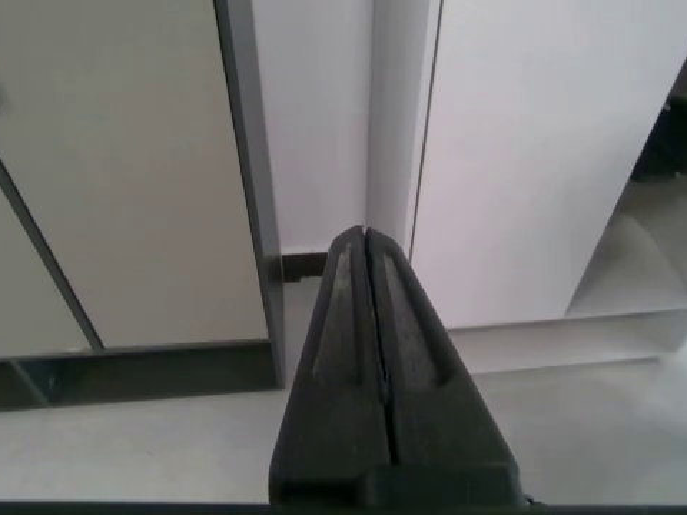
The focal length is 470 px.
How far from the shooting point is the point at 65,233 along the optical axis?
0.485 m

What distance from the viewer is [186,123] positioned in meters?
0.426

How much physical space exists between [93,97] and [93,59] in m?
0.034

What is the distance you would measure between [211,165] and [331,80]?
11.73 inches

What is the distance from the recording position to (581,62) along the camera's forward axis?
0.428 m

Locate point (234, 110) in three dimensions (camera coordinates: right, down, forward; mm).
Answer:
(-101, -134, 427)

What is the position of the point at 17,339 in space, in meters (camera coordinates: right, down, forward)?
(-0.414, 0.105, 0.575)

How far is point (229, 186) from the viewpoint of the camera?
47.6 cm

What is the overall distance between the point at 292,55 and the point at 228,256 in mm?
309

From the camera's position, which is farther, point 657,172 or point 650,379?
point 650,379

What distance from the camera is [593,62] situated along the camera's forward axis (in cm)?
42.9

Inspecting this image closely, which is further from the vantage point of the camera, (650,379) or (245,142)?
(650,379)

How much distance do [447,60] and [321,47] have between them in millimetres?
286

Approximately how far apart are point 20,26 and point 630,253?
84.0cm

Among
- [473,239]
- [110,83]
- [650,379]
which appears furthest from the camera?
[650,379]

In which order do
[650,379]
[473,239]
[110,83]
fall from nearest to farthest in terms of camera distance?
[110,83], [473,239], [650,379]

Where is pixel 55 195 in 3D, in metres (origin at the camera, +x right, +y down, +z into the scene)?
(-0.287, -0.062, 0.453)

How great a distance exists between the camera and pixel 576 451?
66.6 cm

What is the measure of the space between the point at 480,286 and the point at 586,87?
261 mm

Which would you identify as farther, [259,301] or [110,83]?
[259,301]

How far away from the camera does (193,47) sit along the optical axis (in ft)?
1.264

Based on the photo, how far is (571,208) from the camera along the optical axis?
538 mm

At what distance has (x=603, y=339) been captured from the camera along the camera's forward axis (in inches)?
30.35
